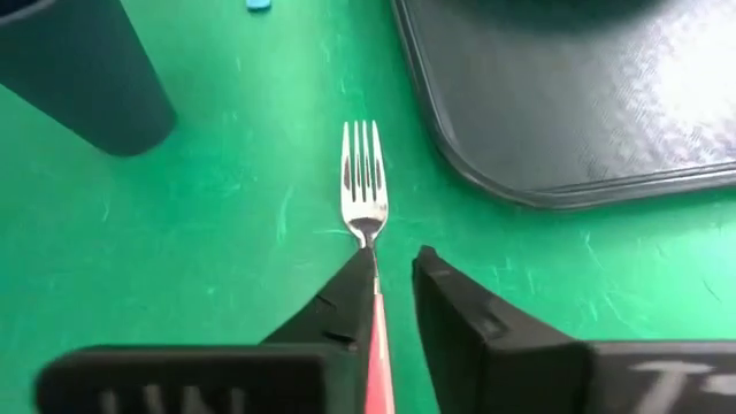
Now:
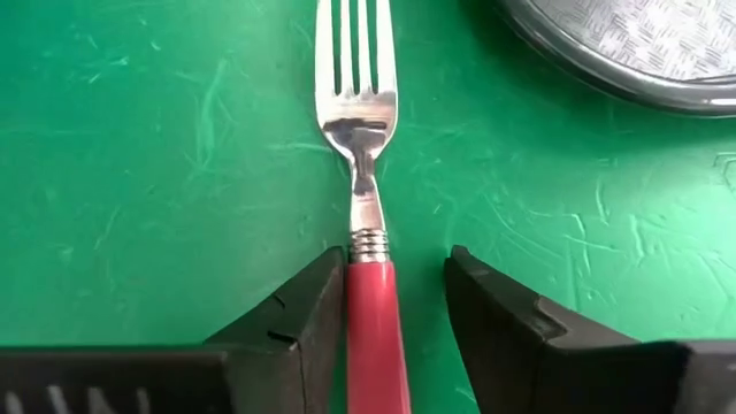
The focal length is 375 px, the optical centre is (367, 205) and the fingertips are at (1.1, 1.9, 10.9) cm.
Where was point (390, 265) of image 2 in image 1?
[382, 297]
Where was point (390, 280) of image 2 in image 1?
[381, 308]
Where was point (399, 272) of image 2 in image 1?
[386, 306]
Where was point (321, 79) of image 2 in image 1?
[344, 191]
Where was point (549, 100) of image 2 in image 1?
[478, 203]
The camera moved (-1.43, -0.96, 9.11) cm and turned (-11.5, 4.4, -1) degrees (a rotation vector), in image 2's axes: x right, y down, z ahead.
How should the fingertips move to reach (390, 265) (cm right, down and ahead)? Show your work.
Match in image 1: (382, 297)
Lens distortion: small
With the camera's turn undone = (382, 297) rotated by (11.5, -4.4, 1) degrees = (352, 220)
Shift in y = 220 - 265 = -45 px
Pixels from centre = 220 - 205 = 15 px
Depth = (focal length * move down - pixels from centre * move ahead) / shift = (375 * (-0.96) - 15 * 9.11) / (-45) = (-360 - 136.65) / (-45) = -496.65 / (-45) = 11.0 cm
Right of the camera = (x - centre x) * depth / focal length = (390 - 367) * 11.0 / 375 = 0.7 cm
Down from the camera = (y - centre y) * depth / focal length = (265 - 205) * 11.0 / 375 = 1.8 cm
Offset = (right, down, depth) - fingertips = (0.7, 1.8, 11.0) - (1.1, 1.9, 10.9) = (-0.4, -0.1, 0.1) cm
Would the fingertips close on that exact spot? yes
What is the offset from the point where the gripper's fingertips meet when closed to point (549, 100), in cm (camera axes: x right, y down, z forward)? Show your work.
Match in image 1: (478, 203)
Lens distortion: small
With the camera's turn undone = (478, 203) rotated by (11.5, -4.4, 1) degrees = (450, 129)
Shift in x = 450 - 549 = -99 px
Pixels from centre = 450 - 367 = 83 px
Depth = (focal length * move right - pixels from centre * move ahead) / shift = (375 * (-1.43) - 83 * 9.11) / (-99) = (-536.25 - 756.13) / (-99) = -1292.38 / (-99) = 13.1 cm
Right of the camera = (x - centre x) * depth / focal length = (549 - 367) * 13.1 / 375 = 6.4 cm
Down from the camera = (y - centre y) * depth / focal length = (100 - 205) * 13.1 / 375 = -3.7 cm
Offset = (right, down, depth) - fingertips = (6.4, -3.7, 13.1) - (1.1, 1.9, 10.9) = (5.3, -5.6, 2.2) cm
Would the fingertips close on that exact spot? no
